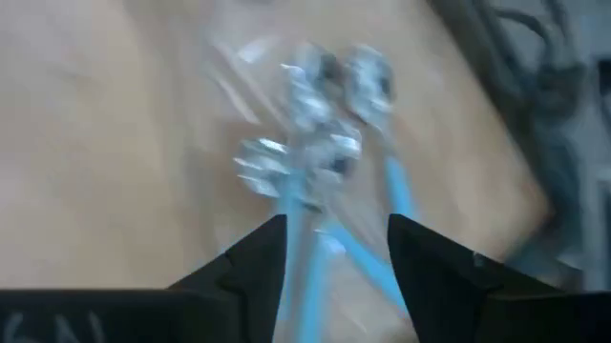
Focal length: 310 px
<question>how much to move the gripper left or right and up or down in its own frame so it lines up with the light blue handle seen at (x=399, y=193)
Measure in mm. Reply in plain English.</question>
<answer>Aligning the claw with the light blue handle seen at (x=399, y=193) in the end effector's frame takes 48 mm to the right and 28 mm down.</answer>
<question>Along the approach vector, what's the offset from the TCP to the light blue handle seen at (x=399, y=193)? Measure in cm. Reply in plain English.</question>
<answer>For the fingertips to be even with the light blue handle seen at (x=399, y=193), the arm must advance 8.8 cm.</answer>
